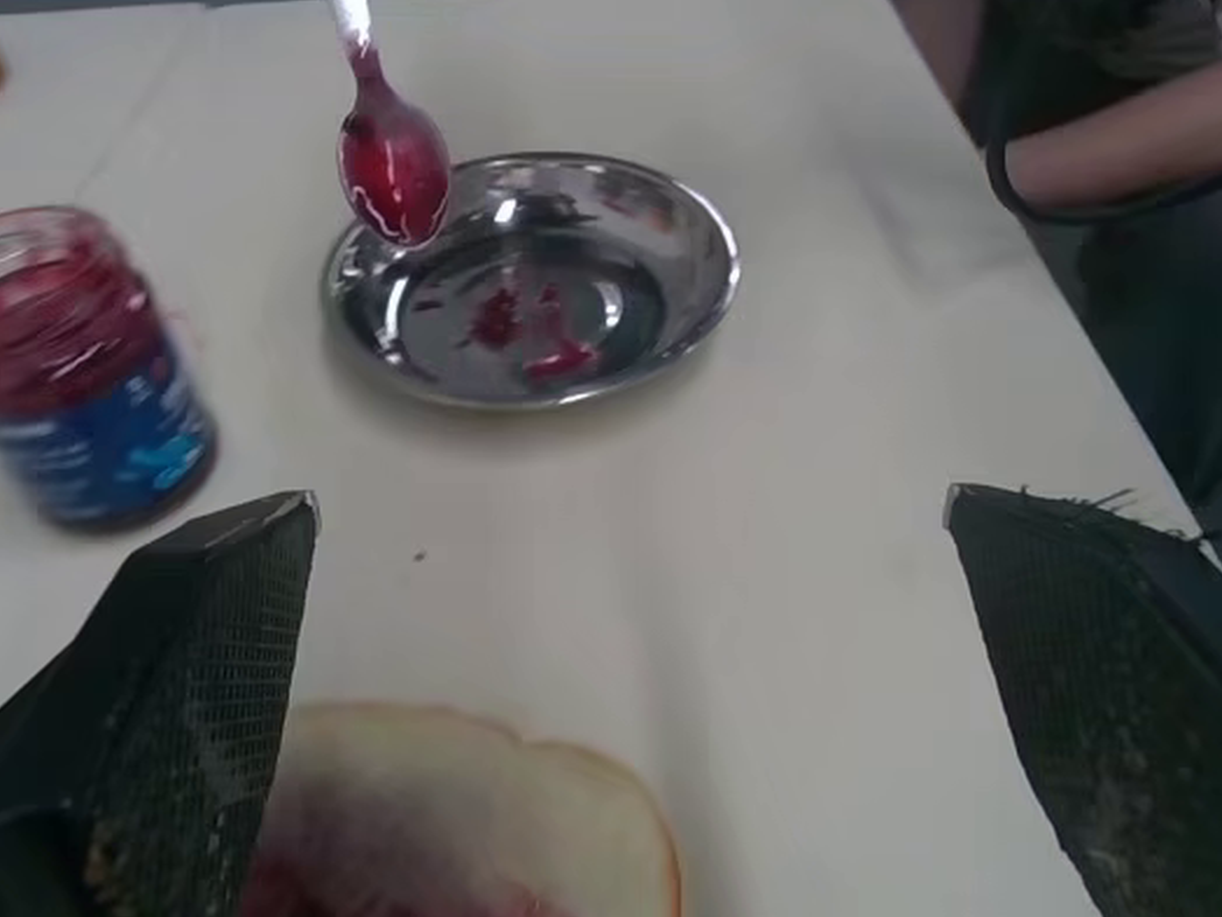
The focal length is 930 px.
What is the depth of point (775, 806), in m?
0.206
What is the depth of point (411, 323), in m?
0.328
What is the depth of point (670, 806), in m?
0.207
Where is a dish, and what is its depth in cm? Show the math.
Location: (689, 267)
Opposite edges: (325, 281), (738, 281)
Size in pixels = 738 - 325 = 413 px
Actual size ≈ 13.9 cm
Depth = focal length * actual size / size in pixels = 930 * 13.9 / 413 = 31.3 cm
